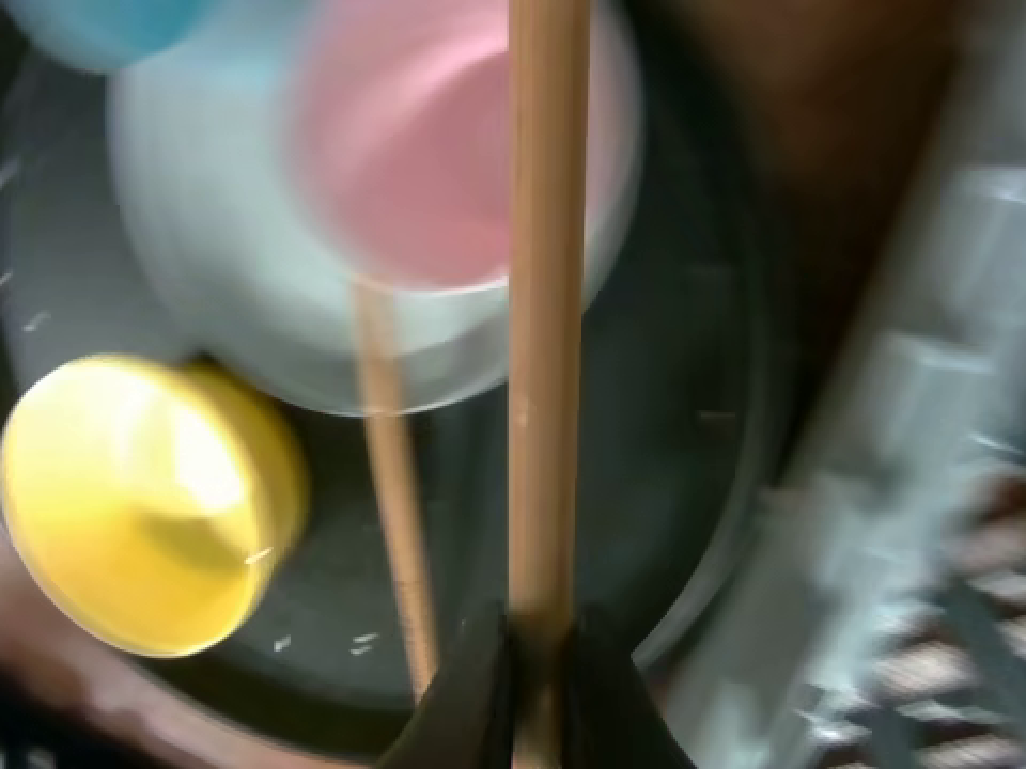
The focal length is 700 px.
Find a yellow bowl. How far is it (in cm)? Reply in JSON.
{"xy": [152, 477], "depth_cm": 31.2}
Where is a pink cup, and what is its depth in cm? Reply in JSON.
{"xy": [398, 135], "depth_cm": 18.9}
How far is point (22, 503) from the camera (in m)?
0.282
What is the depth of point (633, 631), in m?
0.261
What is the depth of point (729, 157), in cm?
21.8
